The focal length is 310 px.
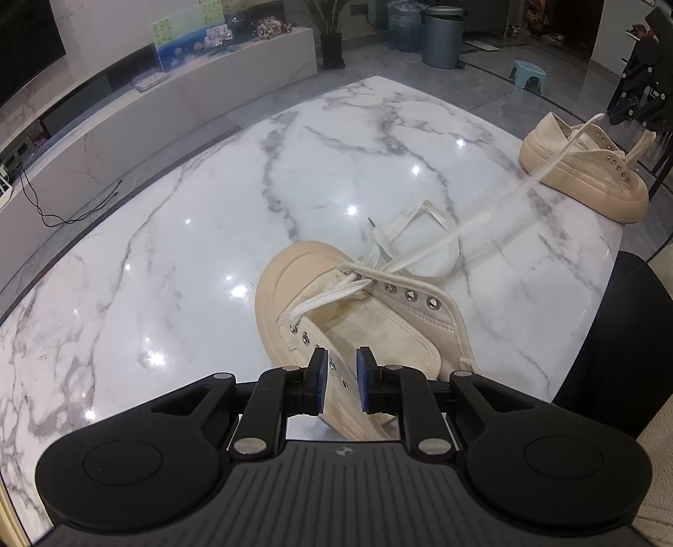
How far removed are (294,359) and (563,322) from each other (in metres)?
0.271

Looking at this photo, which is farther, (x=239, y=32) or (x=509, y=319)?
(x=239, y=32)

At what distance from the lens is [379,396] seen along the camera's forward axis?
0.335ft

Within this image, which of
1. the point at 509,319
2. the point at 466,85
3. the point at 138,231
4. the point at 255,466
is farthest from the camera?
the point at 466,85

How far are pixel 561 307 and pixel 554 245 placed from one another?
0.088m

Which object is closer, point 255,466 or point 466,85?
point 255,466

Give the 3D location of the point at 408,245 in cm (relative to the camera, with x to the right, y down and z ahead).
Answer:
(7.0, -3.6, 32.8)

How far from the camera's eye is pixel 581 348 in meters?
0.259

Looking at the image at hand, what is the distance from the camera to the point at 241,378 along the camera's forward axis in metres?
0.260

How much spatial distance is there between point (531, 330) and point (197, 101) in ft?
5.078

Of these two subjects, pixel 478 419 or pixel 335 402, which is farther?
pixel 335 402

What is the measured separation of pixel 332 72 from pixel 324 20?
34.1 centimetres

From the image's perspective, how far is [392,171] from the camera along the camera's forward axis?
39.5 cm

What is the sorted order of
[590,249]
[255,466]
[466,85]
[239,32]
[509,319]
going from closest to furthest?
1. [255,466]
2. [509,319]
3. [590,249]
4. [239,32]
5. [466,85]

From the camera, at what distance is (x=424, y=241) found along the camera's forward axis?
0.330m

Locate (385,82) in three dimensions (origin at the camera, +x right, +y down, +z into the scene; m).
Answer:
(0.092, -0.419, 0.567)

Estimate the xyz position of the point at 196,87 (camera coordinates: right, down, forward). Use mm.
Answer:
(-673, -886, 1135)

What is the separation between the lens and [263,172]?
1.343ft

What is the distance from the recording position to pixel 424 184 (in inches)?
14.96

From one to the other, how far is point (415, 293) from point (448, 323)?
1.14 inches

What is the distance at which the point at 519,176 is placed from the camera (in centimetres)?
39.0

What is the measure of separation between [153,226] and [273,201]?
17.5cm

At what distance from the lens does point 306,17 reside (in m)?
1.349
